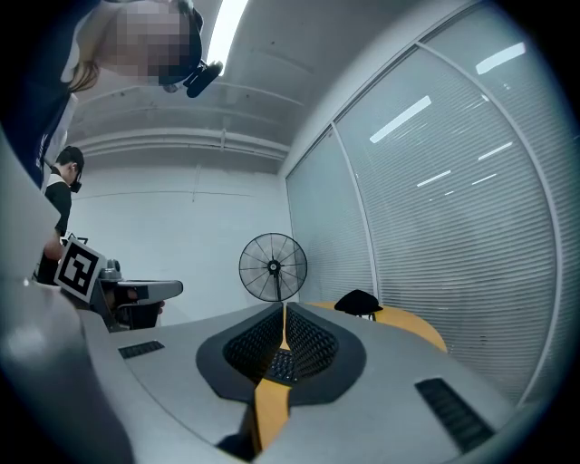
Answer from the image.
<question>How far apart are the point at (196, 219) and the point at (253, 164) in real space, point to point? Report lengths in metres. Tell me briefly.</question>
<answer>Approximately 1.33 meters.</answer>
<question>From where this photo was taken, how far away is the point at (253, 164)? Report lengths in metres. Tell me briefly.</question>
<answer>2.19 meters.</answer>
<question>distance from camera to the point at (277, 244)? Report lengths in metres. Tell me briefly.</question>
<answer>Roughly 1.54 meters from the viewpoint.</answer>
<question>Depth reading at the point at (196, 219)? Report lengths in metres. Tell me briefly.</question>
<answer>Roughly 1.58 meters from the viewpoint.</answer>
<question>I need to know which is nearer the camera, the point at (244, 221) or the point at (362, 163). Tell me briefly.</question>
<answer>The point at (362, 163) is closer.</answer>
